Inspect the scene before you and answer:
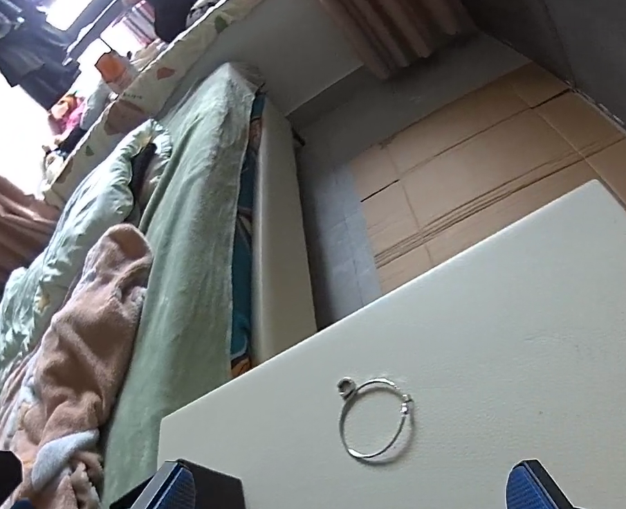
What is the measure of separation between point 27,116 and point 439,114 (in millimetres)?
2219

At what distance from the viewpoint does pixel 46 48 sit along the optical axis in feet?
5.589

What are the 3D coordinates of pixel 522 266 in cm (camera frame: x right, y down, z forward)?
(12.5, 0.3, 23.5)

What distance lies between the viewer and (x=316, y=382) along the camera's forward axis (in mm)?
289

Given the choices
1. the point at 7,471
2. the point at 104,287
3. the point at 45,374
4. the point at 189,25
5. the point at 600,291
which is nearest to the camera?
the point at 7,471

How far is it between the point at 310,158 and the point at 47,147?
62.18 inches

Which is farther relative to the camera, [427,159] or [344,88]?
[344,88]

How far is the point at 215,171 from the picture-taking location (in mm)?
841

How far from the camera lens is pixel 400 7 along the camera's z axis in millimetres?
1265

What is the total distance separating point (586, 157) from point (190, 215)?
80.1cm

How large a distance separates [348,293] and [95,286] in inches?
22.37

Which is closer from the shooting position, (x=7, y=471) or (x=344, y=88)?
(x=7, y=471)

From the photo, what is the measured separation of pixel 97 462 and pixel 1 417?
0.609 metres

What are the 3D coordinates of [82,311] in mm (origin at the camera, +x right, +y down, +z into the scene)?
(-326, 64, 538)

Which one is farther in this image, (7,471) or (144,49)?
(144,49)

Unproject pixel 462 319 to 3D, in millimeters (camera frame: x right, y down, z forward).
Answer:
(89, 37, 243)

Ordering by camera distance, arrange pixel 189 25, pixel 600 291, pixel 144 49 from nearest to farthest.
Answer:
pixel 600 291, pixel 189 25, pixel 144 49

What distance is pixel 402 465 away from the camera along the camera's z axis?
0.691 ft

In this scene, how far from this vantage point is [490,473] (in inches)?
6.97

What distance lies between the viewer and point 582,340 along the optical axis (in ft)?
0.609

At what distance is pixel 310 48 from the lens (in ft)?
4.943

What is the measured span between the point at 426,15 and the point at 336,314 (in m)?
1.129

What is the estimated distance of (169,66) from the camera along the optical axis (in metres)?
1.484
